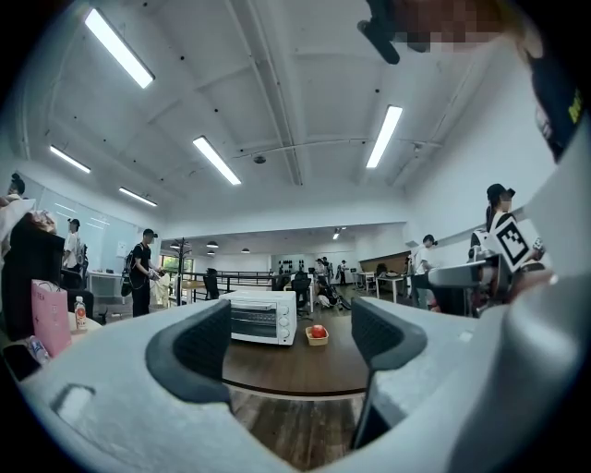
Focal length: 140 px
Q1. So which is further, the point at x=357, y=117 or the point at x=417, y=220?
A1. the point at x=417, y=220

Q2. depth from camera for the point at x=212, y=143
A2. ~2.38 meters

Q3. The point at x=357, y=117 to the point at x=182, y=152, how far?
A3. ~3.71 meters

Q4. i need the depth for the point at x=216, y=222
A4. ~3.80 meters

Q5. What's the length of the vector from the point at x=360, y=201 to the point at x=212, y=143?
A5. ~3.66 meters

